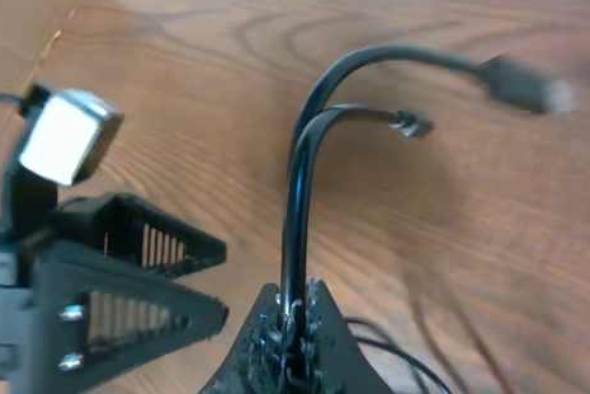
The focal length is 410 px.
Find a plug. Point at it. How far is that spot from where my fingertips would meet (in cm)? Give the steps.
Where the fingertips would meet: pixel (282, 326), depth ~ 9.5 cm
Plug: pixel (519, 87), depth ~ 34.2 cm
Ahead = object depth - fingertip depth = 34.2 - 9.5 = 24.7 cm
Right of the fingertips ~ 19.8 cm
Down from the fingertips ~ -10.8 cm
Distance = sqrt(ahead**2 + right**2 + down**2) = sqrt(24.7**2 + 19.8**2 + (-10.8)**2) = 33.4 cm
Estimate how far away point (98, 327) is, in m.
0.173
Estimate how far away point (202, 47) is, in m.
0.588
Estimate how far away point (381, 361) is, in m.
0.320
